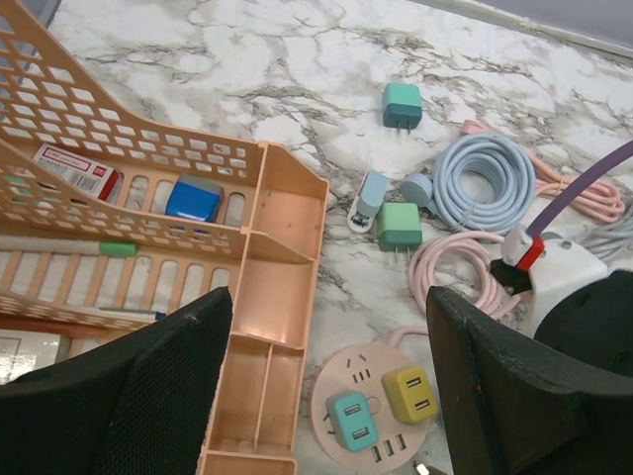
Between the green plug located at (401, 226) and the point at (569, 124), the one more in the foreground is the green plug located at (401, 226).
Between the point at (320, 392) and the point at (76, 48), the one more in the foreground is the point at (320, 392).
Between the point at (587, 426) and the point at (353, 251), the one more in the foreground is the point at (587, 426).
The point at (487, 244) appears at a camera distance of 46 centimeters.
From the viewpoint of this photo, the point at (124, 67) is 48 centimeters away.
